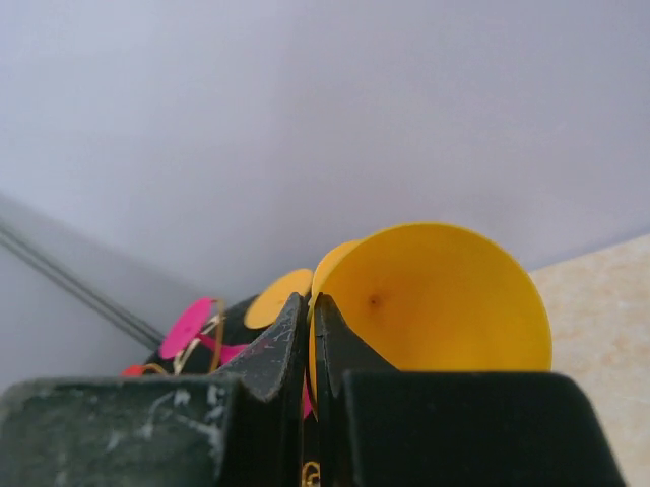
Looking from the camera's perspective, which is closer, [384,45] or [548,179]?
[384,45]

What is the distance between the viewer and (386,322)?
188 mm

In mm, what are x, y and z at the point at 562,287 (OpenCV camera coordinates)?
(342, 59, 569)

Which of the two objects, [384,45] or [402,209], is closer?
[384,45]

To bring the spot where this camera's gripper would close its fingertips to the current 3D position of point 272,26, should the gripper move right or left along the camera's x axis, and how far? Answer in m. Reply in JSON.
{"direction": "left", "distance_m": 0.061}

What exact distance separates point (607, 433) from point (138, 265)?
834 mm

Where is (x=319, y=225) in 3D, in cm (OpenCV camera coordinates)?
(-0.9, -3.6, 67.8)

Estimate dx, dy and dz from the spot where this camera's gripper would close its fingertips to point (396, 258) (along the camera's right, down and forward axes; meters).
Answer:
(0.035, -0.015, 0.027)

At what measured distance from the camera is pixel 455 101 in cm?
50.0

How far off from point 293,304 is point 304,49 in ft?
1.492

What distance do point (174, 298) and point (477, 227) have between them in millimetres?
663

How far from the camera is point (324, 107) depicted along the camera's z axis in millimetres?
540

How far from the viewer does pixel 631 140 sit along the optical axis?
48.5cm

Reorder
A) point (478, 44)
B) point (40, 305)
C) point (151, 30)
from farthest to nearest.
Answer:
1. point (40, 305)
2. point (151, 30)
3. point (478, 44)

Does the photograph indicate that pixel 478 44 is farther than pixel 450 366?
Yes

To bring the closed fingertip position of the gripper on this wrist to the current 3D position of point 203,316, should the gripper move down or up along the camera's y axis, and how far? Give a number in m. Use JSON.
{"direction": "down", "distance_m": 0.052}

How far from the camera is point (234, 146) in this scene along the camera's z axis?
24.02 inches

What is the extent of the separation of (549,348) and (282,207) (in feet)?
1.828

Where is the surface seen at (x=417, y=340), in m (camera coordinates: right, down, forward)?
(0.043, 0.043, 0.183)

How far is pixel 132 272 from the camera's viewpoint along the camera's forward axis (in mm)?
866

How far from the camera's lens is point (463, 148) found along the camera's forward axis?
21.15 inches

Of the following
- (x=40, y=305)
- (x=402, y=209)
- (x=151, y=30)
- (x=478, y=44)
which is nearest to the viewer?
(x=478, y=44)

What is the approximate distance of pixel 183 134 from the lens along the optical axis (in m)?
0.613

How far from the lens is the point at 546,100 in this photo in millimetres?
477

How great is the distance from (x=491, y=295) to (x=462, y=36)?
1.303 ft

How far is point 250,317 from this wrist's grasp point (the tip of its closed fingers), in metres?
0.233

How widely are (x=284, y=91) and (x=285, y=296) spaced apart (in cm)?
31.0
